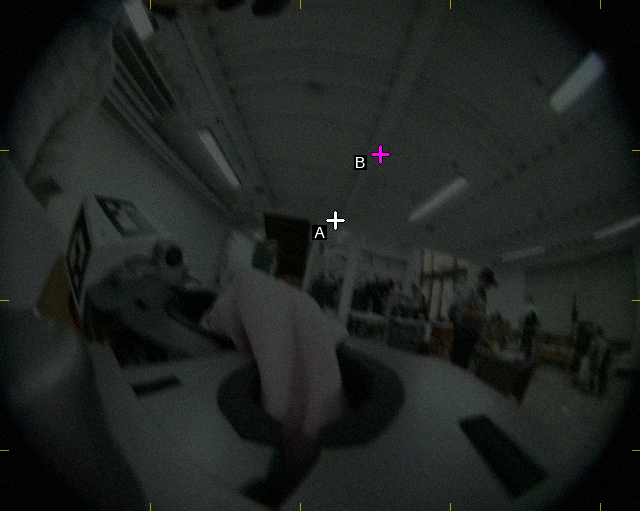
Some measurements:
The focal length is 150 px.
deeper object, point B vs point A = Point A.
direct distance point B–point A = 180 centimeters.
